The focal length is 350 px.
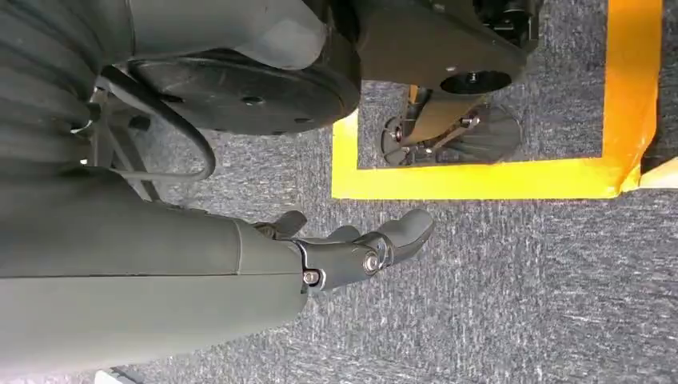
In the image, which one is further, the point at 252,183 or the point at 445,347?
the point at 252,183

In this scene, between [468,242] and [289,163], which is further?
[289,163]

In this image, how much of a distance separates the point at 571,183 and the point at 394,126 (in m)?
0.28

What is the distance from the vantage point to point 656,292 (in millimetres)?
411

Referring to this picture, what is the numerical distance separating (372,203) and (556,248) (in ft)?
0.94

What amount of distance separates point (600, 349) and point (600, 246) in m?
0.13

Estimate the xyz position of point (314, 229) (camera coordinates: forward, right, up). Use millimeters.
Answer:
(683, -49, -68)

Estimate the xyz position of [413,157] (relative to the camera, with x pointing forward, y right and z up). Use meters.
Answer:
(0.572, 0.122, 0.062)

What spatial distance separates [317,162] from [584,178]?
1.445 ft

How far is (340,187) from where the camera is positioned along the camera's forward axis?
2.153 feet

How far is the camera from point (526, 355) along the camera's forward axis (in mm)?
475

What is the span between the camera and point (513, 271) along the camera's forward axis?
1.607 feet

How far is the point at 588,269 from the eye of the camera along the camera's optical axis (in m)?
0.45

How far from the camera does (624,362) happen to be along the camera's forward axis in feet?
1.39

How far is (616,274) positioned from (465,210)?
19.8 cm

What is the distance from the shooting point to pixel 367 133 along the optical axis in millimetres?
633

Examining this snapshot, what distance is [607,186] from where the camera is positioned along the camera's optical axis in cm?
43.8

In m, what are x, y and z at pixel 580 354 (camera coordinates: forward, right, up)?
(0.445, 0.313, -0.208)

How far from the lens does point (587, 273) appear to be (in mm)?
445

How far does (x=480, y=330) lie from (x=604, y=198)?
0.25m

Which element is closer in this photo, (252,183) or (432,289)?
(432,289)
